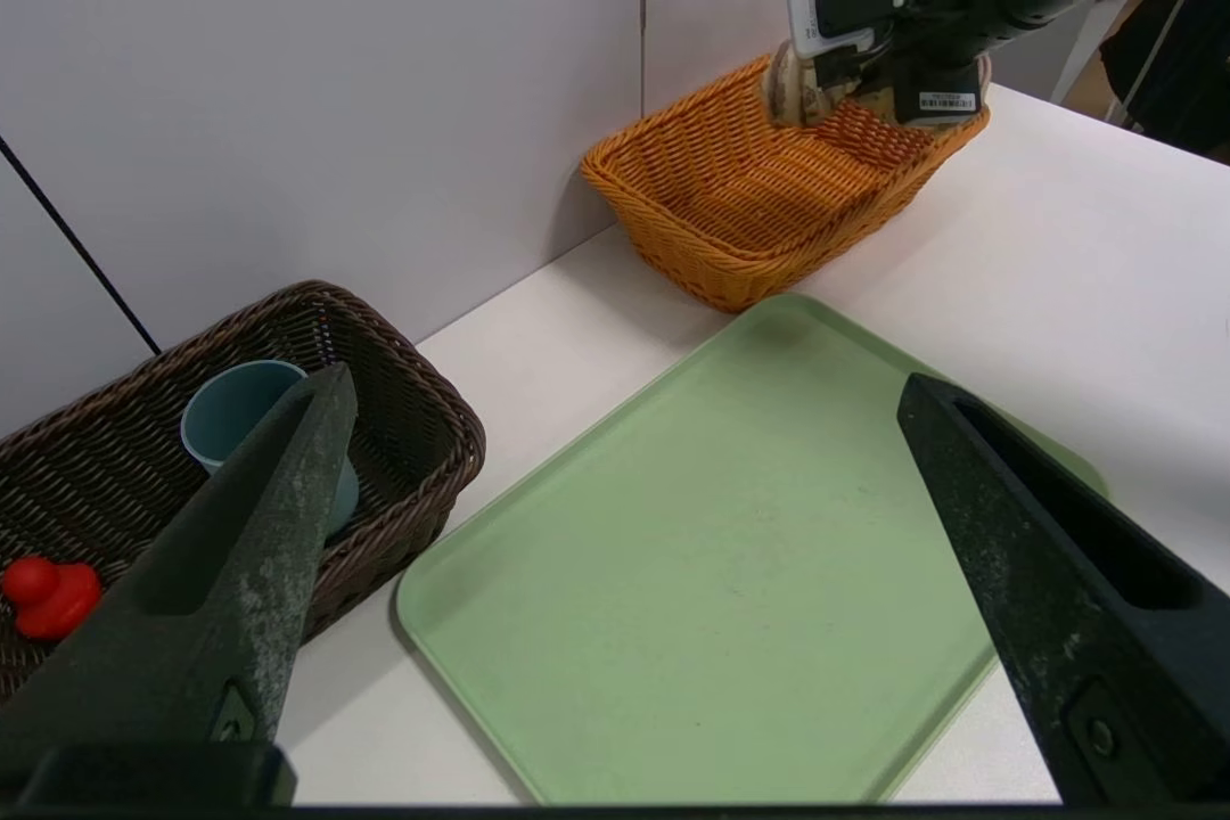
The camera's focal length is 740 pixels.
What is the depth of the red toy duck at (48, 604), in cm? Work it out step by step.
Actual span ~ 4.2 cm
Edges: (42, 639), (55, 565)
Span in pixels = sqrt((55 - 42)**2 + (639 - 565)**2) = 75 px
Depth = focal length * actual span / span in pixels = 740 * 4.2 / 75 = 41.4 cm
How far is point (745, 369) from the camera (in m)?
0.538
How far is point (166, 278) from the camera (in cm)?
41.8
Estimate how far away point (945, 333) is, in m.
0.545
